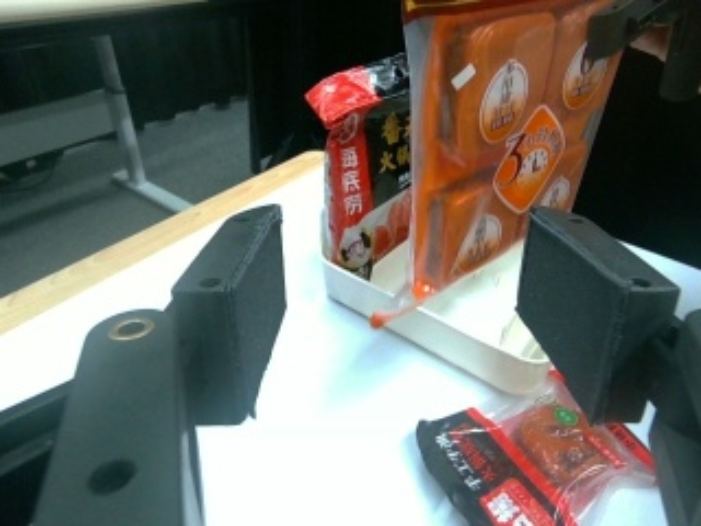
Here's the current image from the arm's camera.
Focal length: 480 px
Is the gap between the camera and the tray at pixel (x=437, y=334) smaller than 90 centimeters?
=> Yes
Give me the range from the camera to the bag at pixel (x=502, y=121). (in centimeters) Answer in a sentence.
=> From the viewpoint of this photo, the bag at pixel (x=502, y=121) is 22.0 centimeters away.
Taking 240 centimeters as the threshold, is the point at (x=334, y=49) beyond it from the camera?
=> No
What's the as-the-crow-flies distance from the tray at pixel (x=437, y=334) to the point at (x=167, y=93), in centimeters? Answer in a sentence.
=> In the real scene, the tray at pixel (x=437, y=334) and the point at (x=167, y=93) are separated by 241.0 centimeters, point to point.
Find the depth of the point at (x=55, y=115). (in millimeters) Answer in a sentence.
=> Looking through the camera, the point at (x=55, y=115) is about 1605 millimeters away.
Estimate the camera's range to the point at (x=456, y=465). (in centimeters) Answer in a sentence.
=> In camera coordinates, the point at (x=456, y=465) has a depth of 32.1 centimeters.
